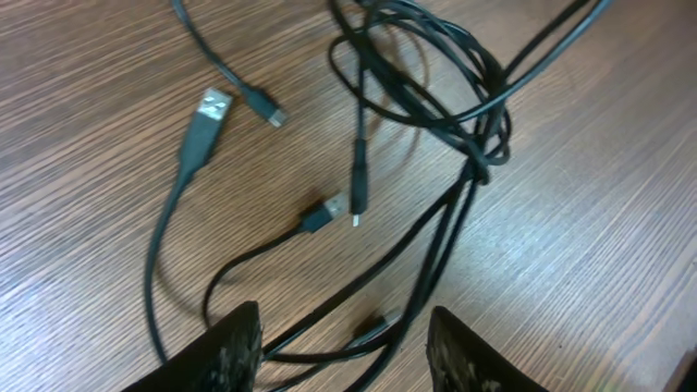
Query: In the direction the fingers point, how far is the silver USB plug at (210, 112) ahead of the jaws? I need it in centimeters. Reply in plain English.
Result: Moving straight along its axis, the tool tip reaches the level of the silver USB plug at (210, 112) after 10.6 cm.
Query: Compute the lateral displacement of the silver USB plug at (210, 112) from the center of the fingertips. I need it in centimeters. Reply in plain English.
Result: The lateral offset of the silver USB plug at (210, 112) from the gripper fingertips is 6.9 cm to the left.
